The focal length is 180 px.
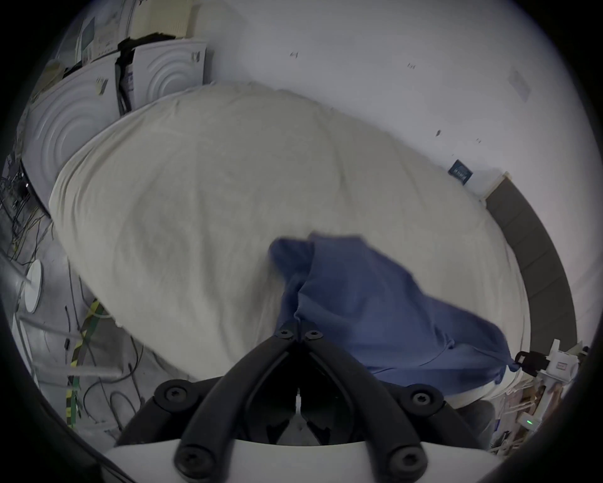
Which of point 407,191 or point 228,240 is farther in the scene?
point 407,191

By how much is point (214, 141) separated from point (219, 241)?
25.9cm

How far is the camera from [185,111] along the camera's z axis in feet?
1.28

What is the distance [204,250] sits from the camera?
19.3cm

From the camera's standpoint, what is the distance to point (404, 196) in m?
0.39

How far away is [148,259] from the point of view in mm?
165

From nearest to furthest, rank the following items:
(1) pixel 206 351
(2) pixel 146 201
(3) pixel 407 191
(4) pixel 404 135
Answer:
(1) pixel 206 351, (2) pixel 146 201, (3) pixel 407 191, (4) pixel 404 135

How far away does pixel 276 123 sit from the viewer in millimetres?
431

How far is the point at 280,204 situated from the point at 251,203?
0.04 m

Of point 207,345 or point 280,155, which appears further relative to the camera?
point 280,155

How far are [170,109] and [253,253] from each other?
64.1 centimetres

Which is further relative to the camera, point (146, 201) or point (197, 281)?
point (146, 201)

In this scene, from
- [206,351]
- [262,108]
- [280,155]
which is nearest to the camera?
[206,351]

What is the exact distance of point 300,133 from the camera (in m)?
0.42

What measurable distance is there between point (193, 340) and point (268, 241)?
5.73 inches

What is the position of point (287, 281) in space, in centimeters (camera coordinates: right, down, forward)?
(-1.6, 4.4, 19.4)

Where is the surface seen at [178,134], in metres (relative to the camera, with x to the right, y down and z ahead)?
(-0.295, -0.259, 0.310)

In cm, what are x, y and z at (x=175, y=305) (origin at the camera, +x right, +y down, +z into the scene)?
(-13.4, 6.7, 15.2)

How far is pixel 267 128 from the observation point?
0.40m

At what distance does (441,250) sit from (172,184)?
543mm

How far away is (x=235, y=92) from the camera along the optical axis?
22.85 inches

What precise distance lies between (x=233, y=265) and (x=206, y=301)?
52 millimetres

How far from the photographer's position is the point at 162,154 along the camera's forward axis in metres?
0.26
